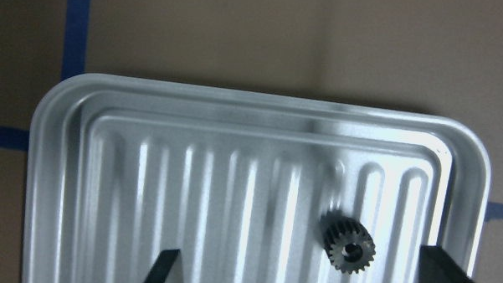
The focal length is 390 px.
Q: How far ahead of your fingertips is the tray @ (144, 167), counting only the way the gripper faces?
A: 2.3cm
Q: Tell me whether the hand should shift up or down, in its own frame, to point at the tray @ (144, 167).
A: up
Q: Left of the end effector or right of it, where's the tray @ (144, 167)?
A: left
